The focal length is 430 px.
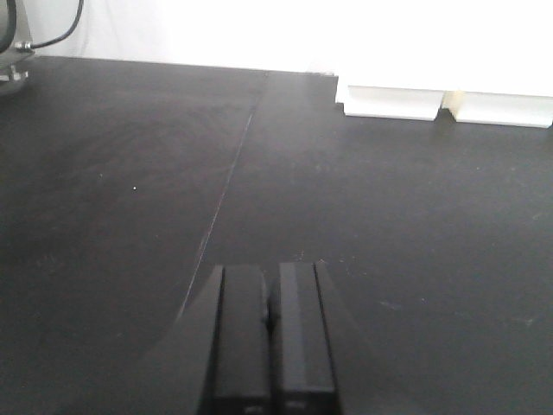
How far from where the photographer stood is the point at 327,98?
679 mm

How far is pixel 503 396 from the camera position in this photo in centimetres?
25.8

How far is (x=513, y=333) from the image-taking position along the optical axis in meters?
0.30

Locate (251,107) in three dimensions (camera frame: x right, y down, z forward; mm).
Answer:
(-23, -119, 637)

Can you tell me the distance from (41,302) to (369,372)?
0.30m

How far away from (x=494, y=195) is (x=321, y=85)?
367 millimetres

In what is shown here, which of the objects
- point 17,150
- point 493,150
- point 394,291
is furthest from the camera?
point 493,150

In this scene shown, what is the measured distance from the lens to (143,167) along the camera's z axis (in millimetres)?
476

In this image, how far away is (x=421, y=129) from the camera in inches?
23.18

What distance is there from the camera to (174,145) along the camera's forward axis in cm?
52.3

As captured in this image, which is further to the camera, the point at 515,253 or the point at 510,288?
the point at 515,253

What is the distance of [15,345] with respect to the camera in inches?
10.95

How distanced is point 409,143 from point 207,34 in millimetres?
441

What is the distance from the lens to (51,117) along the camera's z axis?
581mm

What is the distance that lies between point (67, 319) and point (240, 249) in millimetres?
138

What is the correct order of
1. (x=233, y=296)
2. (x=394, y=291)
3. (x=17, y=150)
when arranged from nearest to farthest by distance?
(x=233, y=296) → (x=394, y=291) → (x=17, y=150)

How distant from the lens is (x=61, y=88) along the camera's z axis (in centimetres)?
67.5

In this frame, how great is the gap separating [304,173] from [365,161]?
0.265 ft

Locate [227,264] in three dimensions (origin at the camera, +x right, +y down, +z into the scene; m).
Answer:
(-0.032, 0.062, 0.347)

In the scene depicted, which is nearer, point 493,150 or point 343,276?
point 343,276

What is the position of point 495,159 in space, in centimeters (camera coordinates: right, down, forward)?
(27.5, -3.4, 52.1)

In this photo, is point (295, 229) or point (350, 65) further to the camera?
point (350, 65)
